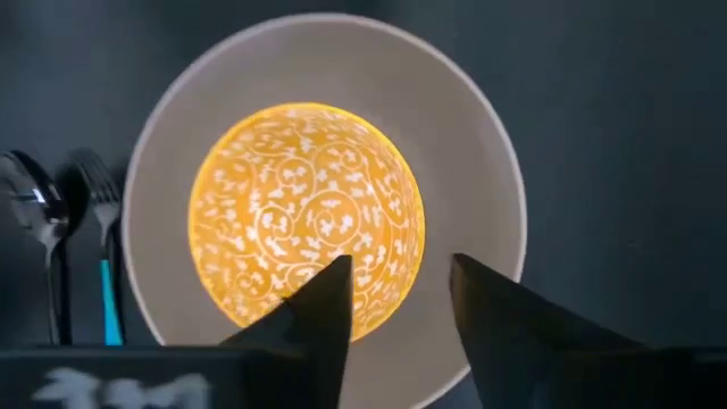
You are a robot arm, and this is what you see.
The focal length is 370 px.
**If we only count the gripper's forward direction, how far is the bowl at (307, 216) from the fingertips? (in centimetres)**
It's 8.1 cm.

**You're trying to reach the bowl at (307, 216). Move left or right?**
Left, as far as I can tell.

